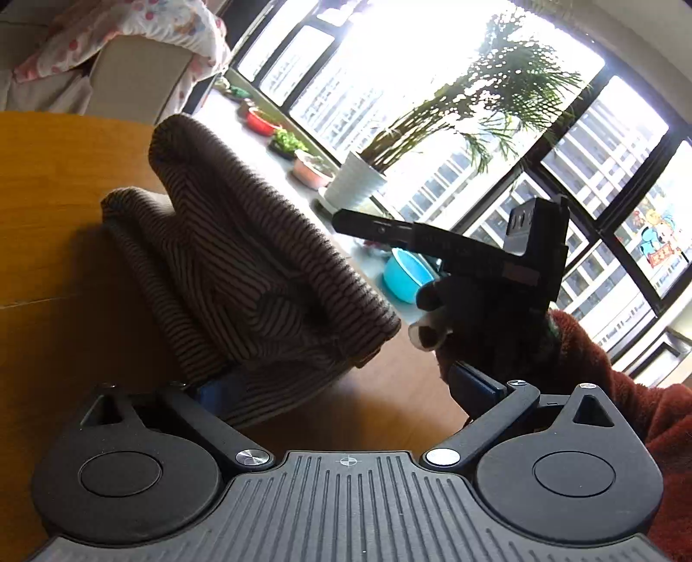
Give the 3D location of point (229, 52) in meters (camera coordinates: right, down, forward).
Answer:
(-0.327, -0.658, 0.688)

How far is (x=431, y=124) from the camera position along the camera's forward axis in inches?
69.15

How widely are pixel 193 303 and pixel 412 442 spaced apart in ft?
0.696

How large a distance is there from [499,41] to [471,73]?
12.92 inches

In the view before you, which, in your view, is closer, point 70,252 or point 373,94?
point 70,252

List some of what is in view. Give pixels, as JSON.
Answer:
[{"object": "red fuzzy sleeve", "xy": [614, 376]}, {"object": "striped garment", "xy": [242, 260]}]

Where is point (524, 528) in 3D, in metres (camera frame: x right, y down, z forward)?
(0.030, 0.041, 0.037)

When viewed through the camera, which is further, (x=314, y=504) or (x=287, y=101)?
(x=287, y=101)

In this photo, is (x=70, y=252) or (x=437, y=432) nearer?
(x=70, y=252)

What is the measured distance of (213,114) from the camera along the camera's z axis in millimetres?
2091

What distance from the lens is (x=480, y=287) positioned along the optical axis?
232 mm

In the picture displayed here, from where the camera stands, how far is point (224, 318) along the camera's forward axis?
156 mm

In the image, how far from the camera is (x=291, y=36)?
2613 millimetres

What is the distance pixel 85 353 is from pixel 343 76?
294.2cm

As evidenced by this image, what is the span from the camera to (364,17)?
84.00 inches

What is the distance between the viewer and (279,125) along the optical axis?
2.610 metres

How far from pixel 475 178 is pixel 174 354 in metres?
2.143

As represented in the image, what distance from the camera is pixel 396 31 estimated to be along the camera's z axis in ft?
6.644
